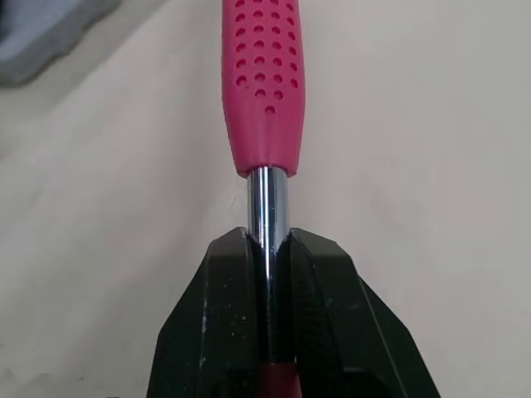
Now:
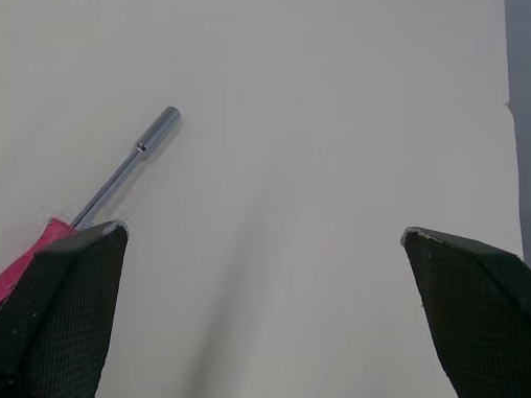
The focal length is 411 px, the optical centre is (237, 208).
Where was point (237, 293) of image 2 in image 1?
out of view
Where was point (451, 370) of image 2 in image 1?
on the gripper
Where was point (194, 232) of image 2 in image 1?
out of view
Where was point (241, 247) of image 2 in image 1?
out of view
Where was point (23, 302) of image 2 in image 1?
on the gripper
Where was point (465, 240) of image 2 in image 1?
on the gripper
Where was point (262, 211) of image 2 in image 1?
out of view
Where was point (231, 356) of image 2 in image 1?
out of view
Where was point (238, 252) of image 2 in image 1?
out of view
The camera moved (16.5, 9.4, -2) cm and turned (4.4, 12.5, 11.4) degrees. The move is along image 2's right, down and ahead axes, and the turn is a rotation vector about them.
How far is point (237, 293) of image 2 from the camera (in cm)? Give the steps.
Match in image 1: out of view, so can't triangulate
Estimated depth ≈ 17.9 cm
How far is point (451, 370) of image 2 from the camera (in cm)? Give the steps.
Match in image 1: it moves with the camera, so can't triangulate
Estimated depth ≈ 7.9 cm
